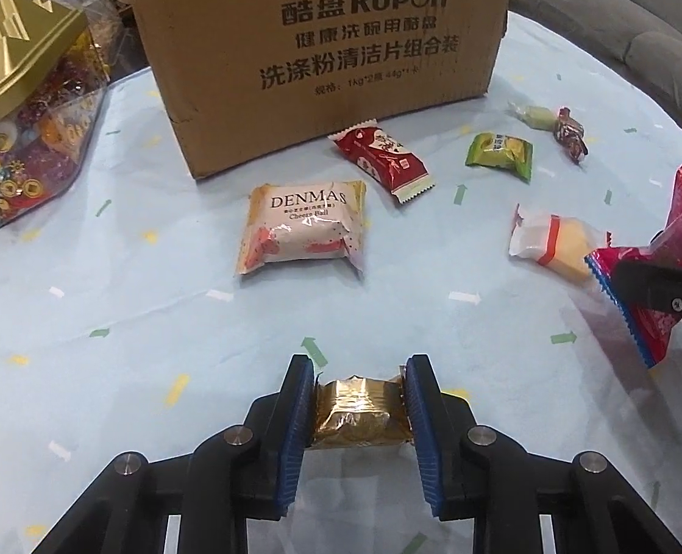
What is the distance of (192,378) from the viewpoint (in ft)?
0.49

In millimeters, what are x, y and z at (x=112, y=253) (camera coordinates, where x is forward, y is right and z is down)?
(188, -133, -13)

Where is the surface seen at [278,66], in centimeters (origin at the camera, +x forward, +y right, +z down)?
(17.4, -3.4, -11.1)

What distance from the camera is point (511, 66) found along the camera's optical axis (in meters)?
0.30

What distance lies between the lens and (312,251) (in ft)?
0.54

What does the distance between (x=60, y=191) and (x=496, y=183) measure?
12.14 inches

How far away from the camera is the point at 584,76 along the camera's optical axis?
0.974 feet

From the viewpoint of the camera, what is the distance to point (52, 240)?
0.20m

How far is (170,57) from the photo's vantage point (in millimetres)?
142

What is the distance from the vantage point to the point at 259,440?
0.08m

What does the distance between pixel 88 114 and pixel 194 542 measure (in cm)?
35.1

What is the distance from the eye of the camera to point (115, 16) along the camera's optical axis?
436 mm

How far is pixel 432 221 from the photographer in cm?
19.0

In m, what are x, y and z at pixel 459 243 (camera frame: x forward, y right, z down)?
(0.182, 0.059, -0.017)

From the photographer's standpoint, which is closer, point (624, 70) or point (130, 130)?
point (130, 130)

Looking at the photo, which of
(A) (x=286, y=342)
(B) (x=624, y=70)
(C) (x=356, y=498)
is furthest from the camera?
(B) (x=624, y=70)

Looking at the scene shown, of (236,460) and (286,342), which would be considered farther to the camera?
(286,342)

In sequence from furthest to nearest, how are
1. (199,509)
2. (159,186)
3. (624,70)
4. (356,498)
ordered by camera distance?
1. (624,70)
2. (159,186)
3. (356,498)
4. (199,509)

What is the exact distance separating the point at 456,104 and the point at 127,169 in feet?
0.81

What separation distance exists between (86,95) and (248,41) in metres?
0.22

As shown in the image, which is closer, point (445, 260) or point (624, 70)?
point (445, 260)

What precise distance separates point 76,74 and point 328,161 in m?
0.26

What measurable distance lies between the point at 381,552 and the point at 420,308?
4.12 inches
